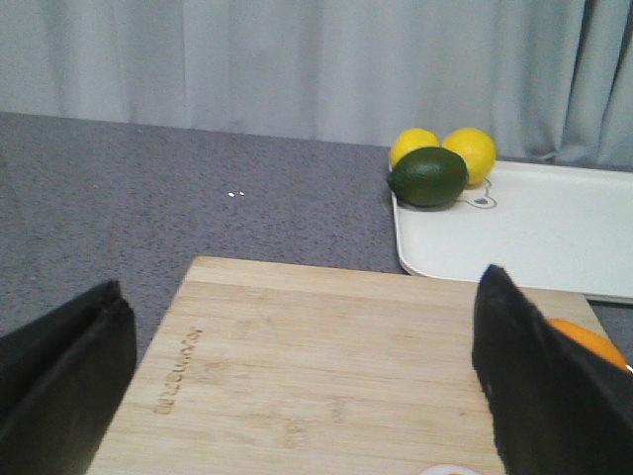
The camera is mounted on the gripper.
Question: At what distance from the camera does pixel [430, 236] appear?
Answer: around 499 mm

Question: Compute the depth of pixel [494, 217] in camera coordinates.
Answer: around 542 mm

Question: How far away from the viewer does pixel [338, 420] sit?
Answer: around 292 mm

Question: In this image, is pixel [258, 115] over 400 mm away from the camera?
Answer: yes

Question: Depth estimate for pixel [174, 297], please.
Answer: around 376 mm

